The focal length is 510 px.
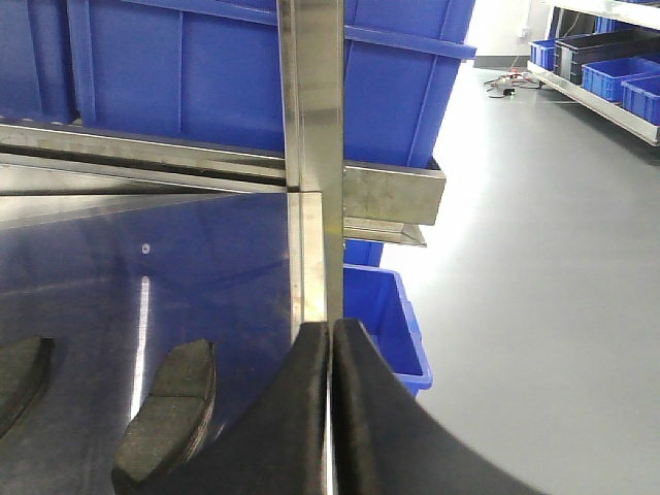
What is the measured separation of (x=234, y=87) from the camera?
607 mm

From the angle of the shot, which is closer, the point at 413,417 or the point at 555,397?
the point at 413,417

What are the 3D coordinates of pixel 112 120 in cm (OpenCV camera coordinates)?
(-26.3, -13.5, 61.3)

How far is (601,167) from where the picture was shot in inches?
104.25

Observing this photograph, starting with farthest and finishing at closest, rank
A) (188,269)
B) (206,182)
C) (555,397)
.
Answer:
(555,397), (206,182), (188,269)

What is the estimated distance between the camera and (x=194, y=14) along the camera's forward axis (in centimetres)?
56.2

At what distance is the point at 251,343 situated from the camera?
1.201 feet

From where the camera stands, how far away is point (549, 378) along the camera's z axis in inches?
55.68

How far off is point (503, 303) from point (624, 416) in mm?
482

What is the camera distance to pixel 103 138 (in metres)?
0.583

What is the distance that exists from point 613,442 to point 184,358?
1.267m

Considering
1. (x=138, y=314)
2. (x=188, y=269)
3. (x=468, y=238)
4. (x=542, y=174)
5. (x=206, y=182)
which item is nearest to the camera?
(x=138, y=314)

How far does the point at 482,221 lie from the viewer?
85.11 inches

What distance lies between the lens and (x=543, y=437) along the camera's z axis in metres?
1.254

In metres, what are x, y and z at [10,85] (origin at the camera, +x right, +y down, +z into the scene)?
(-0.389, -0.179, 0.617)

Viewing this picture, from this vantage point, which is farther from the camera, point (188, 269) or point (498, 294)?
point (498, 294)

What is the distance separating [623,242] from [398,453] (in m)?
2.274

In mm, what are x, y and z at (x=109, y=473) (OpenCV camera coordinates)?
(-119, 130, 273)

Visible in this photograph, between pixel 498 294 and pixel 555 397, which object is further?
pixel 498 294

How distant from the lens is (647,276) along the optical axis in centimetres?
183.6

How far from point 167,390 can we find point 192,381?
0.052ft

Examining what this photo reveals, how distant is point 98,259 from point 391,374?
427 mm

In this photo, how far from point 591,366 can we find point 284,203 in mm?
1265
